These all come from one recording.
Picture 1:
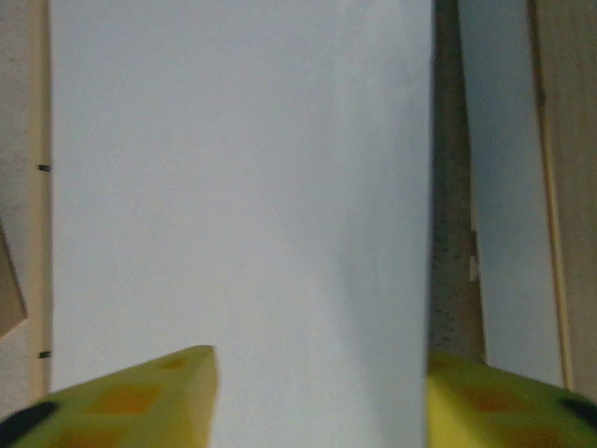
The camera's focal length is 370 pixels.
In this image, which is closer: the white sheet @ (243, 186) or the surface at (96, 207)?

white sheet @ (243, 186)

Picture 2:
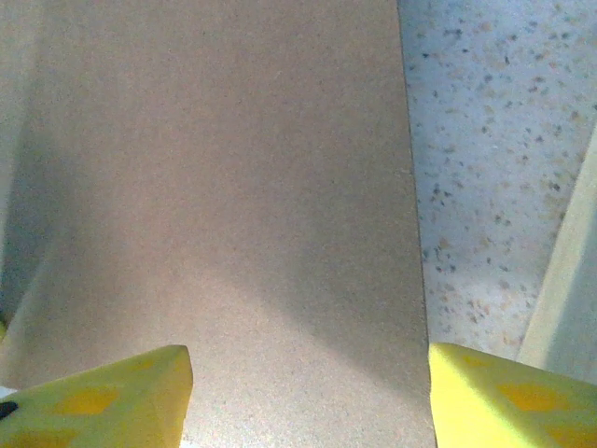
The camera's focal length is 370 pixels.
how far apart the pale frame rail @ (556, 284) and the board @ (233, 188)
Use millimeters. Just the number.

122

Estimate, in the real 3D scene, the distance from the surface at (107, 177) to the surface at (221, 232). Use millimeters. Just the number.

76

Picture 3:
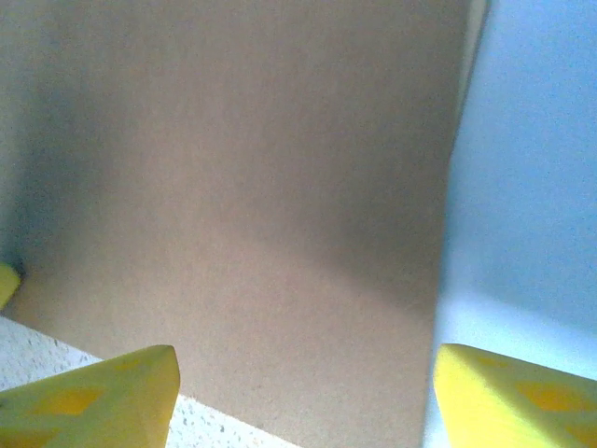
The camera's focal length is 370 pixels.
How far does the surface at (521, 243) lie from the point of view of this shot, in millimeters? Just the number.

115

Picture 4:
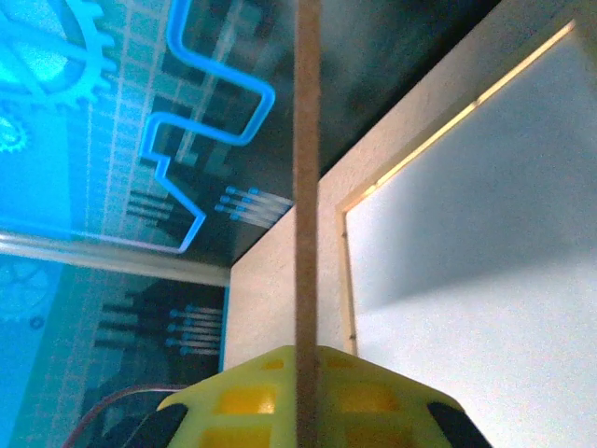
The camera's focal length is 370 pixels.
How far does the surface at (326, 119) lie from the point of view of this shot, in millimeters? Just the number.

531

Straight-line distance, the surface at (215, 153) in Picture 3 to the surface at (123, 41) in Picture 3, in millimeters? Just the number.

83

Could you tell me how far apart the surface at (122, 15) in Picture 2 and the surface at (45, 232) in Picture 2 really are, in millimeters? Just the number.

126

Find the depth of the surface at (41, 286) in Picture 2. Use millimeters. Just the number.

209

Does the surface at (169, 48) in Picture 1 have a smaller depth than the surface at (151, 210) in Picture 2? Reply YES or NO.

NO

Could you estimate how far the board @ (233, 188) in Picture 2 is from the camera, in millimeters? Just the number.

153

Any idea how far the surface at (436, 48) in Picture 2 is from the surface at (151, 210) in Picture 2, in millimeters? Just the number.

140

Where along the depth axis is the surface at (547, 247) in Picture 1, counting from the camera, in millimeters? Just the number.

155

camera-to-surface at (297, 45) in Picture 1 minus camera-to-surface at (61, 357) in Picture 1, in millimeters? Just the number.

-75

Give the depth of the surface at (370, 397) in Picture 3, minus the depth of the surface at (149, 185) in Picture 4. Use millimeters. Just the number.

-539

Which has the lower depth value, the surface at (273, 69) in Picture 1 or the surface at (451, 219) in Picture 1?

surface at (451, 219) in Picture 1

